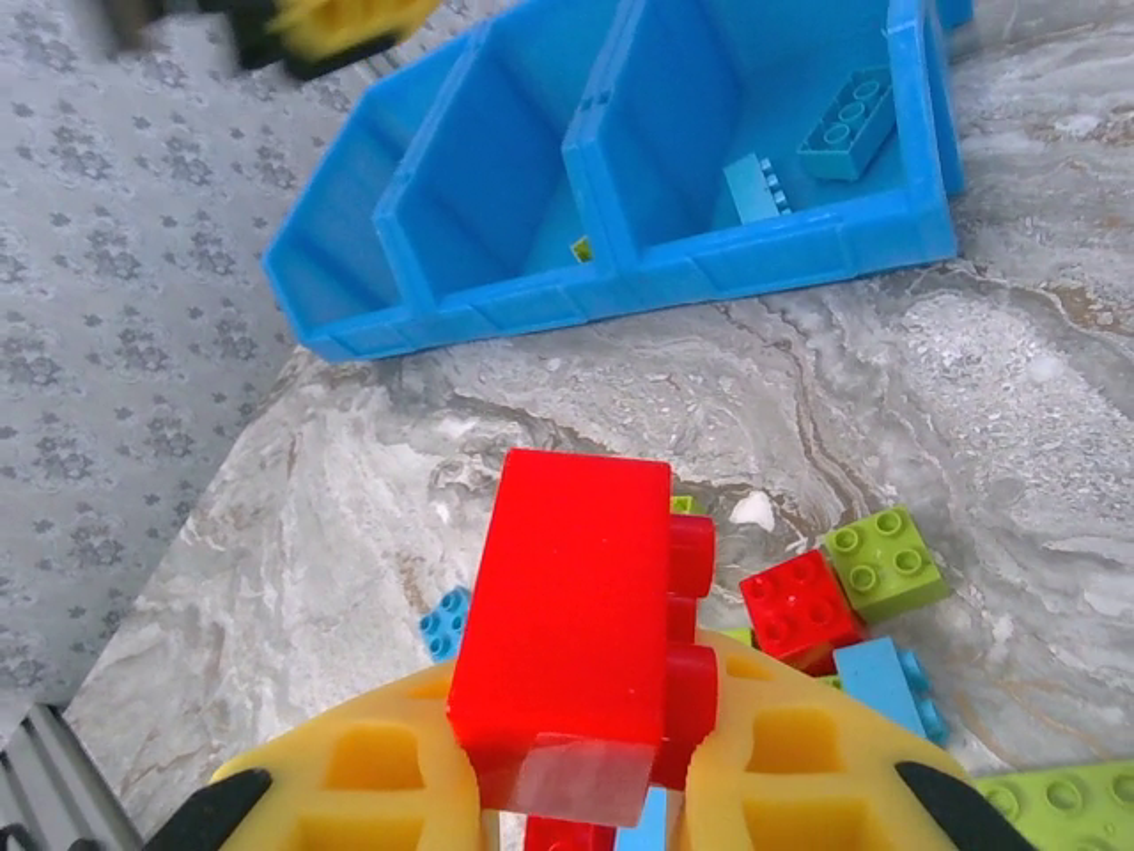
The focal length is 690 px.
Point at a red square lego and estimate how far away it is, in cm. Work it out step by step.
Position in the image: (801, 608)
Edges: (774, 565), (828, 672)
Size in pixels = √((828 − 774)² + (672 − 565)²) = 120 px
Real size ≈ 4.0 cm
Distance = focal length × real size ÷ size in pixels = 690 × 4.0 ÷ 120 = 23.0 cm
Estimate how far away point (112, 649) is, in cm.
57.7
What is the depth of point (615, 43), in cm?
37.1
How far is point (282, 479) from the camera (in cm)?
56.3
